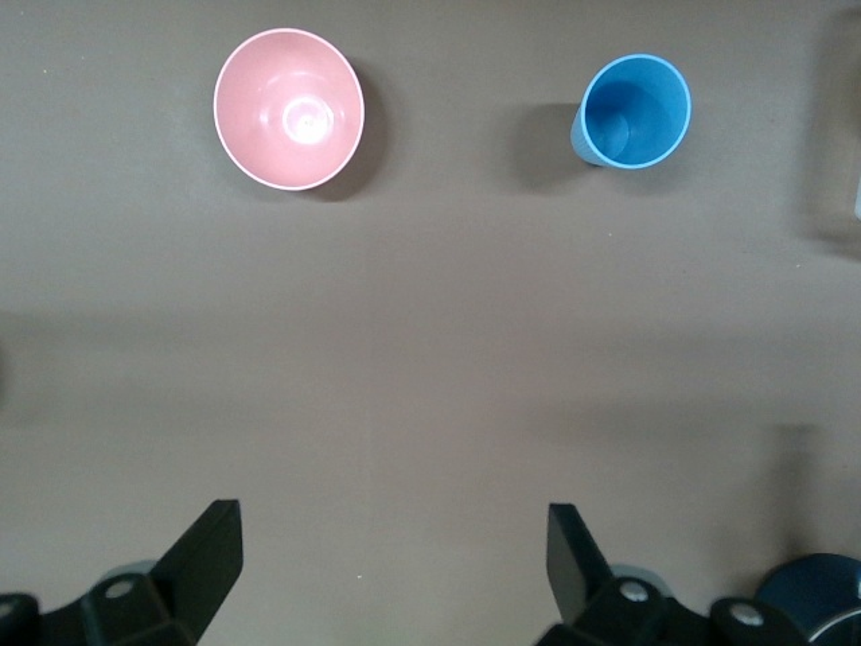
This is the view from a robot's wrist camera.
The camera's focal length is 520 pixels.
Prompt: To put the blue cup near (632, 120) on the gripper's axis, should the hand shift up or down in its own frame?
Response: Up.

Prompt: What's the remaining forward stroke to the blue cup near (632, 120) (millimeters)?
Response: Around 339mm.

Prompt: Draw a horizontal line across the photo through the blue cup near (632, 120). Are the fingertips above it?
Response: No.

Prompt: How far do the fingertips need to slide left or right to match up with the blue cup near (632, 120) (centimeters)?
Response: Right by 19.8cm.

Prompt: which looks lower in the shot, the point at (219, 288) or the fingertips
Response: The fingertips.

